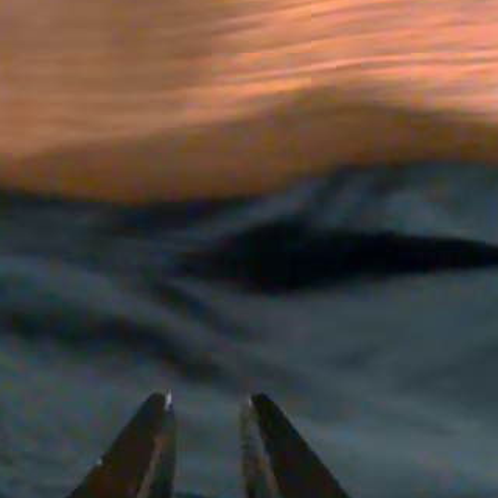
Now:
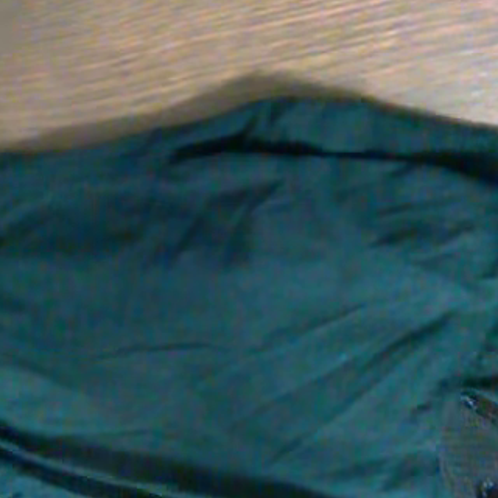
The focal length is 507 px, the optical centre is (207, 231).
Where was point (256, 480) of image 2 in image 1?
out of view
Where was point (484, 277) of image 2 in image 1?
out of view
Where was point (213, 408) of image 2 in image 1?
out of view
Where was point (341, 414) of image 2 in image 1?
out of view
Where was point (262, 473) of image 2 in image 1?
out of view
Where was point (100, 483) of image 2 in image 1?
out of view
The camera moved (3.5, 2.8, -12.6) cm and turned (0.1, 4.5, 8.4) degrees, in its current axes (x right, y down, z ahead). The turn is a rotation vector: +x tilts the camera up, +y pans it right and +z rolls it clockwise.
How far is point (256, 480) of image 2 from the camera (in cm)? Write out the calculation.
Same point in image 1: out of view, so can't triangulate
Estimated depth ~ 34.9 cm
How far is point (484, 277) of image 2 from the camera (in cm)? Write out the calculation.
Same point in image 1: out of view, so can't triangulate
Estimated depth ~ 27.2 cm
